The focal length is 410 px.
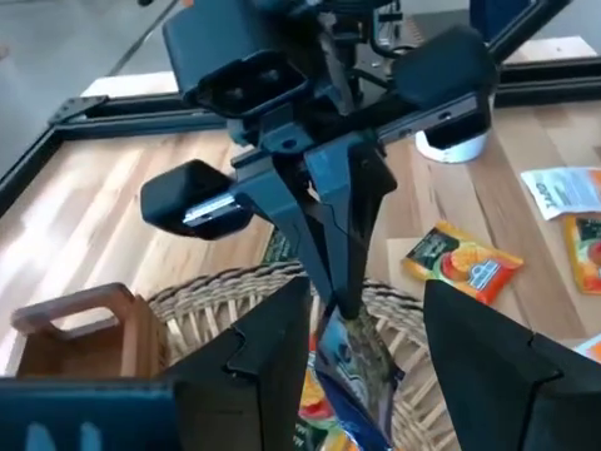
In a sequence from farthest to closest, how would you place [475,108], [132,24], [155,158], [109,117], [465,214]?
1. [132,24]
2. [109,117]
3. [155,158]
4. [465,214]
5. [475,108]

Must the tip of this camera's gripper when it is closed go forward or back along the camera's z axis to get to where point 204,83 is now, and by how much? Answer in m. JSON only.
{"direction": "forward", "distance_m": 0.059}

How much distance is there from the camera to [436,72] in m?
0.171

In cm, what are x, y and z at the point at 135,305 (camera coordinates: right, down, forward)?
(-10.7, 5.2, 27.4)

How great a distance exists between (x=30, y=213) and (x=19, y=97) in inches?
118.34

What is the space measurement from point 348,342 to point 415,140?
33.1cm

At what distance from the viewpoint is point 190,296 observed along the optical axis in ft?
1.099

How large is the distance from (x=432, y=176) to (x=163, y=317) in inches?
10.92

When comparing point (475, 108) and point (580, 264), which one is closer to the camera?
point (475, 108)

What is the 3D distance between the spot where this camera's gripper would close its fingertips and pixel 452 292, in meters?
0.022

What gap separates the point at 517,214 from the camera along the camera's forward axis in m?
0.342

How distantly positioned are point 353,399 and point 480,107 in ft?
0.469

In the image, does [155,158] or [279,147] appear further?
[155,158]

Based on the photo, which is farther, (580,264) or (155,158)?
(155,158)

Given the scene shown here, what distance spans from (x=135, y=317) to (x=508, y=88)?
46.7cm

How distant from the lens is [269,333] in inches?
2.85

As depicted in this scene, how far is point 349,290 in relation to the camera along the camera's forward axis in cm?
17.9

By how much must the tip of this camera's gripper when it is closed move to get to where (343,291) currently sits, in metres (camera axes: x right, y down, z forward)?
(-0.001, 0.009, 0.071)

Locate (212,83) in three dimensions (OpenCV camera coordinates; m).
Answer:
(-0.035, -0.058, 0.168)

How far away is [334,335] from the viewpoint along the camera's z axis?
0.159m

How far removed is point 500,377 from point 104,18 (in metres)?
4.465

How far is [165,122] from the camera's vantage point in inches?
20.95

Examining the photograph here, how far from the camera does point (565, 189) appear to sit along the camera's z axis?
0.353 meters

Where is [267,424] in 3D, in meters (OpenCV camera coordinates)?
(-0.005, 0.030, 0.062)

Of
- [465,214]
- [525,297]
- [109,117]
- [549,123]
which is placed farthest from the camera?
[109,117]

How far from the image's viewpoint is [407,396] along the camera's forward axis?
0.808 ft

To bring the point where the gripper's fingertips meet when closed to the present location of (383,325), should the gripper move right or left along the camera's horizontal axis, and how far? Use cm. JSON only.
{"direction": "right", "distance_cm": 4.0}
